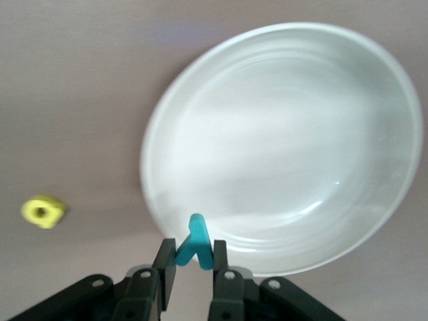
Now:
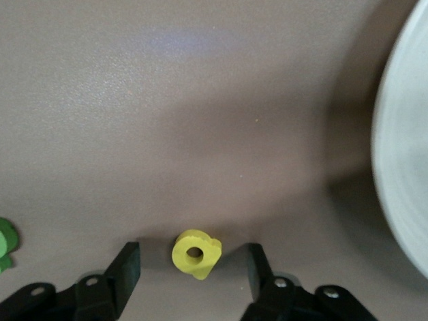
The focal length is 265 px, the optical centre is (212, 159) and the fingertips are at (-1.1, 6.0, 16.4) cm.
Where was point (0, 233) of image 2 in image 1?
out of view
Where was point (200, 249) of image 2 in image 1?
[45, 209]
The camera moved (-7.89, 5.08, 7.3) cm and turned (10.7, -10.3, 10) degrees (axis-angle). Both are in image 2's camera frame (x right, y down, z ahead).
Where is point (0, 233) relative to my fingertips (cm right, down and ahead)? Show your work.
Match in image 1: out of view, so can't triangulate
Depth by eye ≈ 15.0 cm
Right of the camera ≈ -12.2 cm
Down from the camera ≈ 4.2 cm
From the fingertips = (right, down, depth) - fingertips = (-12.2, 4.2, 15.0) - (-1.1, 6.0, 16.4) = (-11.1, -1.8, -1.4) cm
Between the fingers? no
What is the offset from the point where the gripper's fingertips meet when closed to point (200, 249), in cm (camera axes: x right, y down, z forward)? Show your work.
Match in image 1: (45, 209)
Lens distortion: small
With the camera's turn undone = (45, 209) rotated by (-10.7, 10.3, -10) degrees = (112, 280)
Shift in x = 112 - 200 = -88 px
Pixels from centre = 112 - 212 = -100 px
Depth = (focal length × move right - pixels from centre × move ahead) / shift = (265 × (-7.89) - (-100) × 7.3) / (-88) = (-2090.85 - (-730)) / (-88) = -1360.85 / (-88) = 15.5 cm
Right of the camera = (x - centre x) × depth / focal length = (200 - 212) × 15.5 / 265 = -0.7 cm
Down from the camera = (y - centre y) × depth / focal length = (249 - 159) × 15.5 / 265 = 5.3 cm
From the fingertips = (right, down, depth) - fingertips = (-0.7, 5.3, 15.5) - (-1.1, 6.0, 16.4) = (0.4, -0.7, -0.9) cm
Between the fingers? yes
